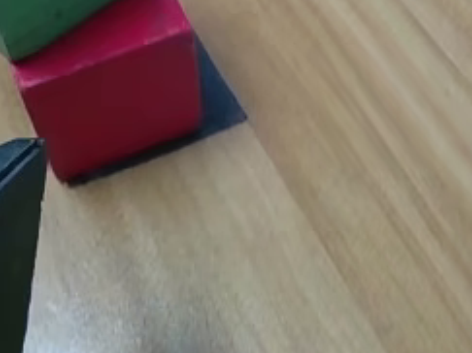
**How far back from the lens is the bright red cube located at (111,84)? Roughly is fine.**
That's 17 cm.

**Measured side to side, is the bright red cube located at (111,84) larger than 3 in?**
no

